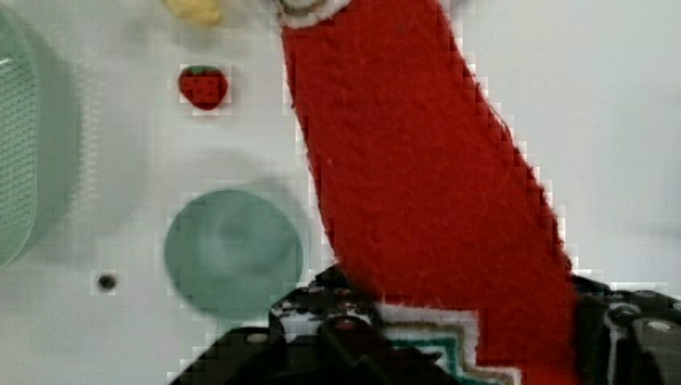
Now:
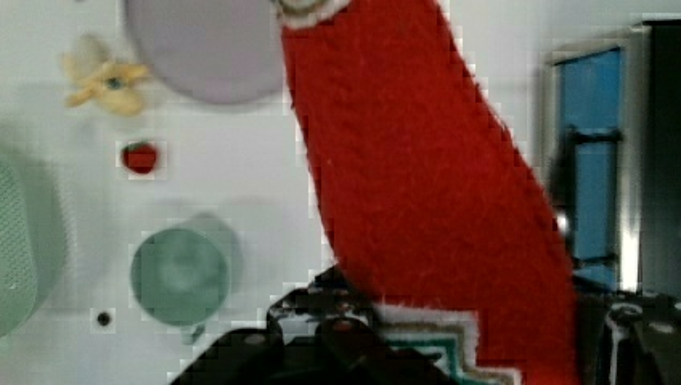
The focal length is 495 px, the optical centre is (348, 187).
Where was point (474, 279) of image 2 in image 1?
moved
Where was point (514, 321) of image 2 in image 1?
moved
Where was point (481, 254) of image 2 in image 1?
moved
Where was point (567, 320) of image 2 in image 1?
on the gripper
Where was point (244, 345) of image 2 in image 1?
on the gripper
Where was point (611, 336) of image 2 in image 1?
on the gripper
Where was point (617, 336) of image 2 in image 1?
on the gripper
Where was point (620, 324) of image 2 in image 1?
on the gripper
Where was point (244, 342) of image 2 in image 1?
on the gripper
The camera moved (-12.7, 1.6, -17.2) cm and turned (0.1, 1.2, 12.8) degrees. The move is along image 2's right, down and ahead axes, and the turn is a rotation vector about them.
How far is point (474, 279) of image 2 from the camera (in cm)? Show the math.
Match in image 1: it moved, so can't triangulate
Depth ~ 17.3 cm
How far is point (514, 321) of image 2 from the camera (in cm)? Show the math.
Match in image 1: it moved, so can't triangulate
Depth ~ 17.3 cm
